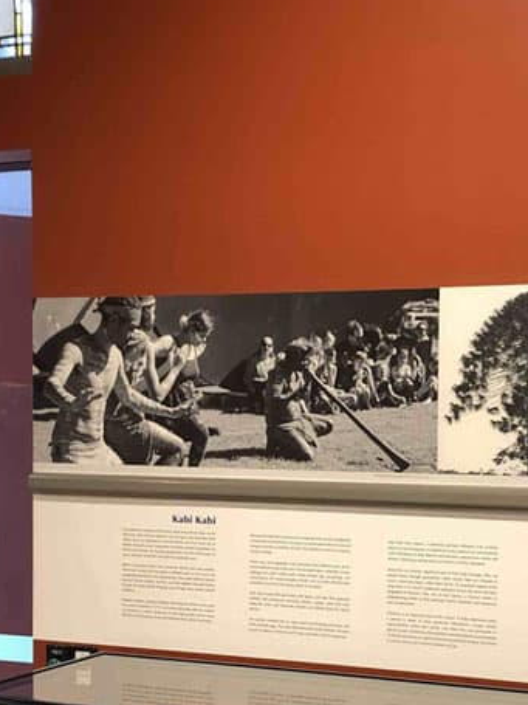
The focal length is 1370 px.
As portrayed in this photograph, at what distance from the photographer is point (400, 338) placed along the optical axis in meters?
3.10

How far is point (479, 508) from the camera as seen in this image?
118 inches

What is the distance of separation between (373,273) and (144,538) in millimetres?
888

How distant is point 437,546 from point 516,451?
28cm

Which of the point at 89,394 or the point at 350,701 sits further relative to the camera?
the point at 89,394

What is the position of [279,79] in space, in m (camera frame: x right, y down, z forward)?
(0.04, -0.63, 3.29)

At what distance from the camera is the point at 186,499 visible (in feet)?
11.0

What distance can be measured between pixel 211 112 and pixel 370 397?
80 centimetres

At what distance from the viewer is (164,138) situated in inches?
135

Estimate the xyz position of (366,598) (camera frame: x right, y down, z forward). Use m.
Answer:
(0.24, 0.57, 3.13)

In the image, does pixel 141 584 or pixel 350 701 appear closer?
pixel 350 701

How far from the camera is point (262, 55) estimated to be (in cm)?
331

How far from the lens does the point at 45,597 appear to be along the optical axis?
3536 millimetres

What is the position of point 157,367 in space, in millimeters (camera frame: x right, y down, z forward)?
(-262, 41, 3406)

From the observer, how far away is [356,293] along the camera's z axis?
124 inches

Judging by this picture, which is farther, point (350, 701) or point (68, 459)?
point (68, 459)

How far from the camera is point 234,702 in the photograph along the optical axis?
9.26ft

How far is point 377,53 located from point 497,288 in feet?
2.02

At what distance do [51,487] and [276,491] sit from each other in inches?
25.3

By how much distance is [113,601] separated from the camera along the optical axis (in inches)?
136

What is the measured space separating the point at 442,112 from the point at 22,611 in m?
1.77
